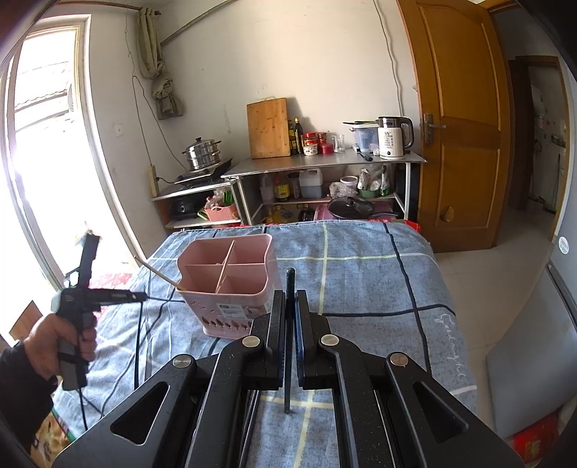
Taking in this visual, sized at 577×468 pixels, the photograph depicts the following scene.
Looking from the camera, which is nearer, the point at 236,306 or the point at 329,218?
the point at 236,306

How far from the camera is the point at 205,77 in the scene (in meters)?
1.325

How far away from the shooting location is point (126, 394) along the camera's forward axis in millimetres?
236

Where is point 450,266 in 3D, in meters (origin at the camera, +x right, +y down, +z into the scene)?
(1.135, 0.172, 1.231)

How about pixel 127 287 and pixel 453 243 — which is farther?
pixel 453 243

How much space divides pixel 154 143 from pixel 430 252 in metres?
1.839

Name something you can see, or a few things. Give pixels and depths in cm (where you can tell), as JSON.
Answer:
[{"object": "holder", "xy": [231, 288]}, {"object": "wooden door", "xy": [465, 143], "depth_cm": 93.4}]

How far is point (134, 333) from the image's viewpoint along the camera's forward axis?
35.8 cm

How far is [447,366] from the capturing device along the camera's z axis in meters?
0.209

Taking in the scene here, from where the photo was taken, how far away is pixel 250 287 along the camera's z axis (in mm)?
322

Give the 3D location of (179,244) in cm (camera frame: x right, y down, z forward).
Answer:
(-34.1, 1.0, 64.9)

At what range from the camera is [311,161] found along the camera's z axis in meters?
1.259

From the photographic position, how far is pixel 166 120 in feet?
4.803

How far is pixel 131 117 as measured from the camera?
1.112m

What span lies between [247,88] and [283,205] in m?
0.980

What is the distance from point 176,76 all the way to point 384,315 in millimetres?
2113

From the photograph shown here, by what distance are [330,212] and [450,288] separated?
3.024 ft

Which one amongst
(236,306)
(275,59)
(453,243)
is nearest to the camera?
(236,306)
